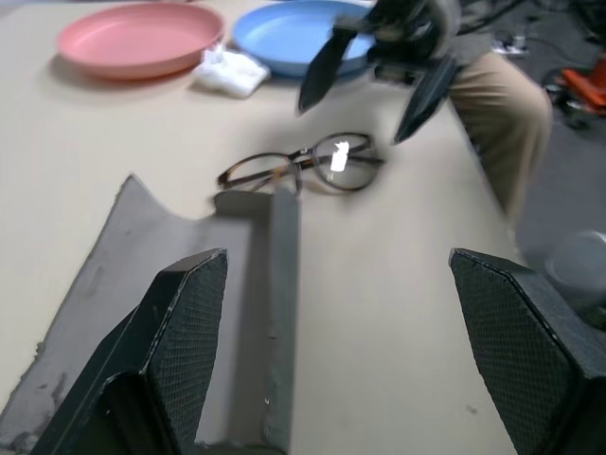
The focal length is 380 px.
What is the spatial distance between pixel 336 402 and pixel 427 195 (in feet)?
0.548

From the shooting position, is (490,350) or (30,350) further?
(30,350)

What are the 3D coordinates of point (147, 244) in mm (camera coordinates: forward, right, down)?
(251, -106, 10)

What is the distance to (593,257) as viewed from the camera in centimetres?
37.5

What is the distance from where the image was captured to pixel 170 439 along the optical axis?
0.211ft

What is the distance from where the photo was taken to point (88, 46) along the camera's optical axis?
45.4 centimetres

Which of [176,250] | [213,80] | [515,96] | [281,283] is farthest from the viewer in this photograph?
[515,96]

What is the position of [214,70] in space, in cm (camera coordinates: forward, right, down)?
(38.0, -9.2, -16.3)

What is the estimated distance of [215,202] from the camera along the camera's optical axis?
0.256 meters

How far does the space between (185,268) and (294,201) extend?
0.166 metres

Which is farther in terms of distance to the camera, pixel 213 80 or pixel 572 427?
pixel 213 80

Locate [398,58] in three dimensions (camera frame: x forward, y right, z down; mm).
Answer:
(278, 70, -128)

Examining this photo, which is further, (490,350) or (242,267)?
(242,267)

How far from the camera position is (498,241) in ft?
0.829

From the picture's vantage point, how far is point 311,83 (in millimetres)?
280

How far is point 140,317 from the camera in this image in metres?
0.067

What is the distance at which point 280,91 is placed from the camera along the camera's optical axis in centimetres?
38.6

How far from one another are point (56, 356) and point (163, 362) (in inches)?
7.22

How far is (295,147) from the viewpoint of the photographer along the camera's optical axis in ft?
1.052

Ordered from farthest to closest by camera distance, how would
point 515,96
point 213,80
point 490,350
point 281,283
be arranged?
point 515,96 > point 213,80 > point 281,283 > point 490,350

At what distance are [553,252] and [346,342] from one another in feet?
1.077

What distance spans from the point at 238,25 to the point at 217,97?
0.142m

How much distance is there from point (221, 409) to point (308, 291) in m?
0.080
